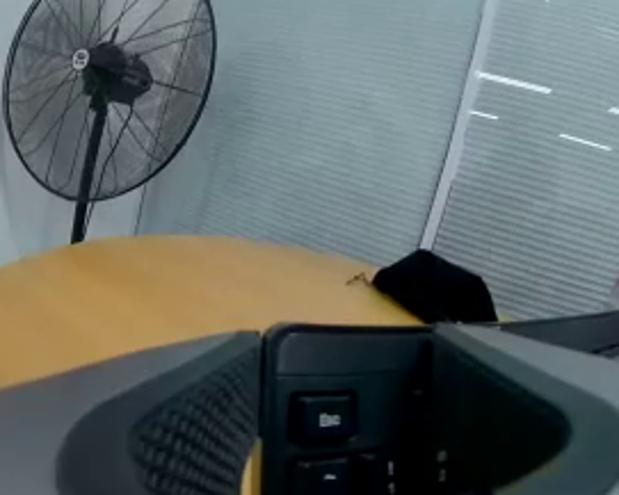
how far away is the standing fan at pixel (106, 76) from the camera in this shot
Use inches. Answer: 32.9
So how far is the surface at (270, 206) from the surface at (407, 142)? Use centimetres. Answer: 47.6
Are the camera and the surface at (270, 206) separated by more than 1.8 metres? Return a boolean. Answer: False
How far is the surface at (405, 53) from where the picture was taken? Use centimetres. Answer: 87.0
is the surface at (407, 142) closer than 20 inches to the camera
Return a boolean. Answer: False
